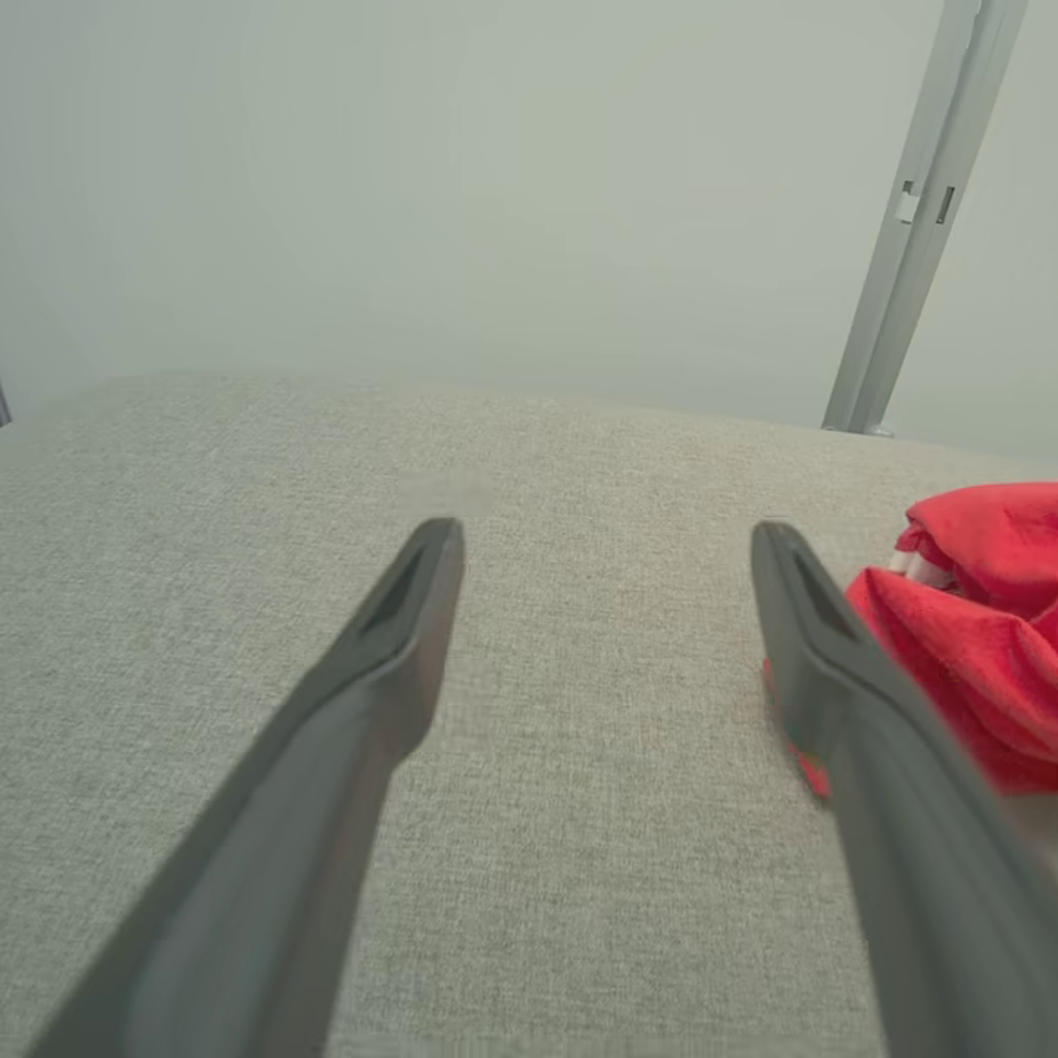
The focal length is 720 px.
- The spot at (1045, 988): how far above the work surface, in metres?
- 0.147 meters.
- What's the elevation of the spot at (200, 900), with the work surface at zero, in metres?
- 0.143 meters.
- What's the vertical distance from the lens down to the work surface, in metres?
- 0.202 meters.
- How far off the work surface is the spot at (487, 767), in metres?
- 0.000 meters.
